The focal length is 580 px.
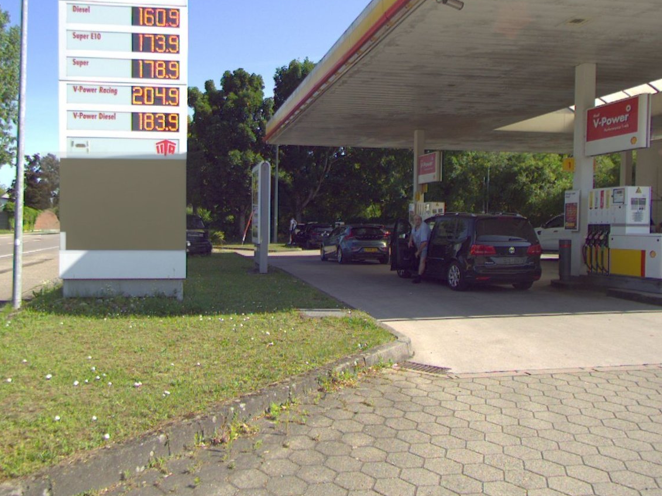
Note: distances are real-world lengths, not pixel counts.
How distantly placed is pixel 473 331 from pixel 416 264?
22.1ft

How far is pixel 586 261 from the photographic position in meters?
13.0

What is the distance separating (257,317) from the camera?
274 inches

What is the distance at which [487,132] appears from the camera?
985 inches

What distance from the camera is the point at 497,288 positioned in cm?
1116

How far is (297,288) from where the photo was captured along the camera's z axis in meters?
9.63

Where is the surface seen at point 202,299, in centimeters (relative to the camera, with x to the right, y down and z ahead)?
(-198, 77, 870)

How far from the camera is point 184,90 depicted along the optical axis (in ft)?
30.3

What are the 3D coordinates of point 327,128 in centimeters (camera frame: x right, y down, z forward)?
(-19, -467, 2358)

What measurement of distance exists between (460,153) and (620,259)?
2761 centimetres

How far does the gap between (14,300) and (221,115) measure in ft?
106

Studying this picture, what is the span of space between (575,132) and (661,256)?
343cm

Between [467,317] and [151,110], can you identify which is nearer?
[467,317]

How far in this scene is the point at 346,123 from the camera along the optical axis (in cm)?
2221

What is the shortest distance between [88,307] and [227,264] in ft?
22.7

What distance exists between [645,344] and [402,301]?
3505 mm

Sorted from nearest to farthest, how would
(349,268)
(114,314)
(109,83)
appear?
(114,314), (109,83), (349,268)

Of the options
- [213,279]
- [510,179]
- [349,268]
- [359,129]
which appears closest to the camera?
[213,279]

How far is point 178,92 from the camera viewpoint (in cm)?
901

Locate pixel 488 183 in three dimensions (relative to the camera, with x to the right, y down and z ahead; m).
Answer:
(9.34, -3.70, 35.91)

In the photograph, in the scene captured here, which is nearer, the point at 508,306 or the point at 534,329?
the point at 534,329

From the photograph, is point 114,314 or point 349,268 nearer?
point 114,314

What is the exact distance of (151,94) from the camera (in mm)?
8928
